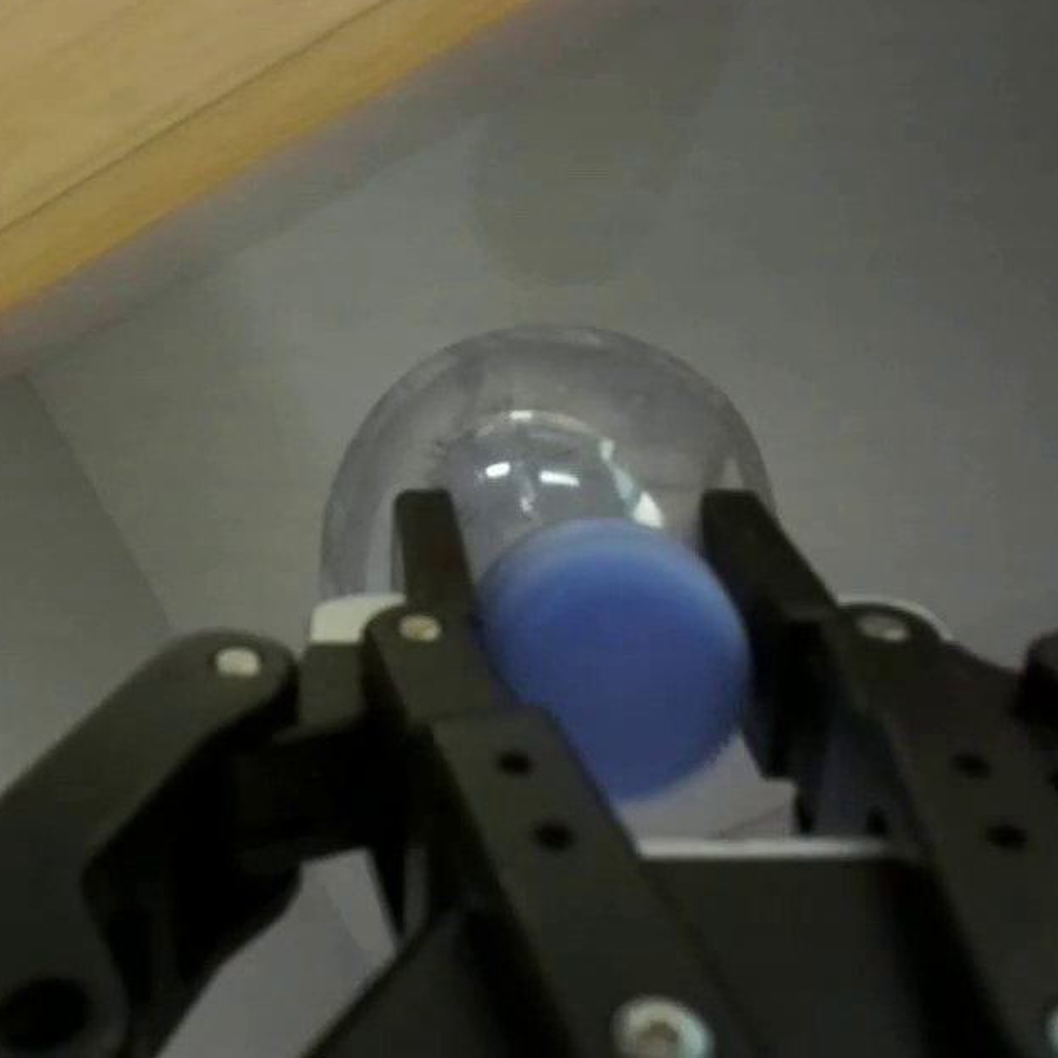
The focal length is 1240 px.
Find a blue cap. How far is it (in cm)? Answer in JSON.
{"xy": [616, 662], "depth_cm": 14.1}
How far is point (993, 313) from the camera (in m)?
0.540
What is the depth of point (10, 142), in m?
0.299
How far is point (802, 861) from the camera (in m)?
0.094
